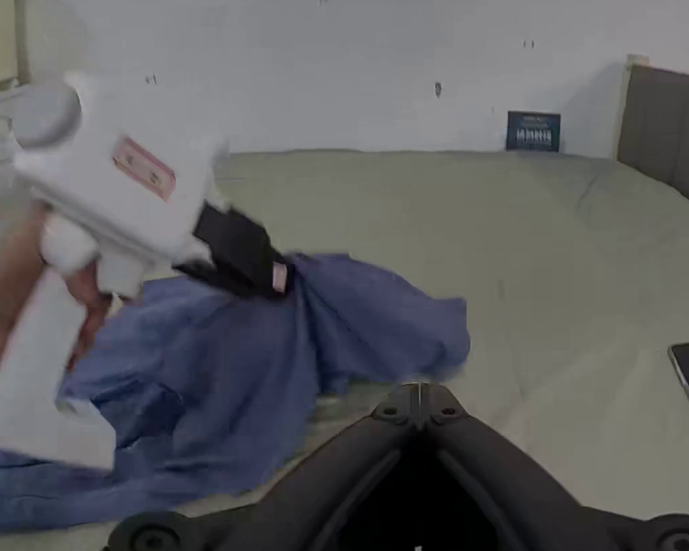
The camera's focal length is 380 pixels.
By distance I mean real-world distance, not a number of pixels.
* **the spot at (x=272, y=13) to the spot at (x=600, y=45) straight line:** 100.7 cm
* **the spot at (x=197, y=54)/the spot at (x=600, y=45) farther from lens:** the spot at (x=197, y=54)
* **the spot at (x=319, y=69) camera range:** 102.7 cm
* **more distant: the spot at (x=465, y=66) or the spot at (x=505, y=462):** the spot at (x=465, y=66)
